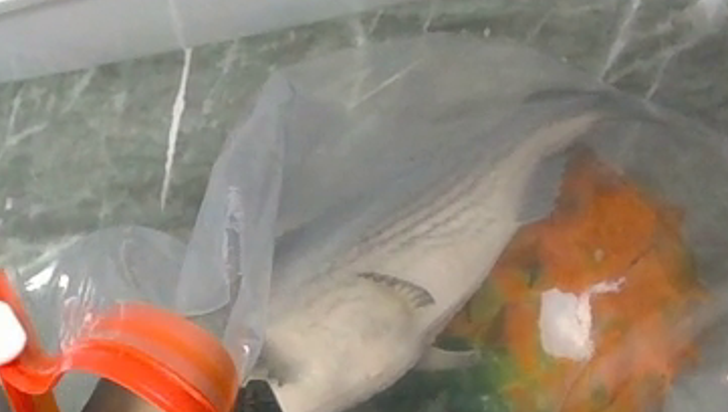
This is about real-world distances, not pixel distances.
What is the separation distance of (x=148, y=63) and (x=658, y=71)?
0.784 feet

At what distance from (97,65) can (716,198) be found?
286 millimetres

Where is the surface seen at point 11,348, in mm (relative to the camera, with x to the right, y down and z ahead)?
(-85, 34, 200)

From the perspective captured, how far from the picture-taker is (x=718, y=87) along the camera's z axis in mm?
344

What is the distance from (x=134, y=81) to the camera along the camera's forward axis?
44.3 cm

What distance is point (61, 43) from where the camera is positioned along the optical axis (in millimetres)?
385

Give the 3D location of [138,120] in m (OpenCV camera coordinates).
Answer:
(-0.115, -0.043, 0.438)

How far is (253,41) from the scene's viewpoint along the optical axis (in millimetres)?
422

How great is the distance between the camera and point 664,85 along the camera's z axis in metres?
0.35

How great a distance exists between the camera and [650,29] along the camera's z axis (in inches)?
14.06

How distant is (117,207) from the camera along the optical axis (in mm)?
431

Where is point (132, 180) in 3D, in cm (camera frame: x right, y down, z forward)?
(-11.7, -1.3, 43.3)

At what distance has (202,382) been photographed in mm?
125

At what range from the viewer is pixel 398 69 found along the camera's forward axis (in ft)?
1.26
